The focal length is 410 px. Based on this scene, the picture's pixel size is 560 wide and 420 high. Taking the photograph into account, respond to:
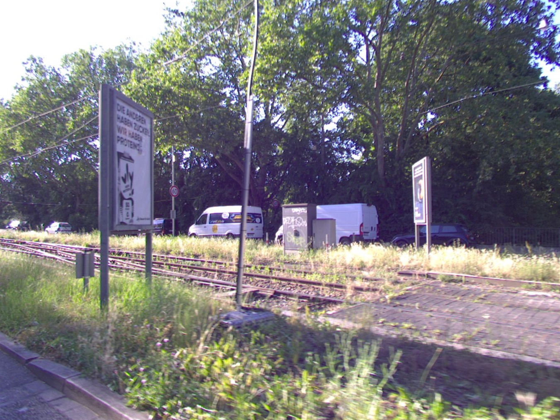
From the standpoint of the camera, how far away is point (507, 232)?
24.8 m

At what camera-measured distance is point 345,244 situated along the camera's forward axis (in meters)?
15.0

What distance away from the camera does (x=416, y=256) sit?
1290 cm

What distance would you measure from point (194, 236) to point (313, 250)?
181 inches

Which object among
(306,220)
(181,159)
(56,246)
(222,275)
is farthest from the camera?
(181,159)

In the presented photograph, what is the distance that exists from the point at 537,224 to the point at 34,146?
1942 inches

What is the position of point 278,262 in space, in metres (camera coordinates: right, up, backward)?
(-0.04, -1.76, -14.21)

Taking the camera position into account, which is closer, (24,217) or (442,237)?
(442,237)

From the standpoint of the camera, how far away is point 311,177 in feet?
99.3

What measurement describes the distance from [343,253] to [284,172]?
69.8 feet

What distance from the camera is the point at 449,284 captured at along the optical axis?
32.4 ft

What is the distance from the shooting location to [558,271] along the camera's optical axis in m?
9.82

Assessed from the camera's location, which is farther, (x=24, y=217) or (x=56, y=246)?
(x=24, y=217)

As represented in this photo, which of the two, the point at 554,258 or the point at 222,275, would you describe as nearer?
the point at 554,258

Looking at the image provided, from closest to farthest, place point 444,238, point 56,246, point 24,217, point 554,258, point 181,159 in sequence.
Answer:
point 554,258, point 444,238, point 56,246, point 181,159, point 24,217

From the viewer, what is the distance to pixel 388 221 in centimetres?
2644

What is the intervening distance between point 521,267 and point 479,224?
15.4 meters

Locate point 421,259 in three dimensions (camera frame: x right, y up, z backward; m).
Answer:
(3.96, -1.34, -11.56)

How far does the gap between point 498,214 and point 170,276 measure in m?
19.4

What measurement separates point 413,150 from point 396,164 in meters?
1.75

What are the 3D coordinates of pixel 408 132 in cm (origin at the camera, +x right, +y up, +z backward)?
(872, 511, -2792)

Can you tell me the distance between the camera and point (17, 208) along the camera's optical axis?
2477 inches

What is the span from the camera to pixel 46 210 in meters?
60.3
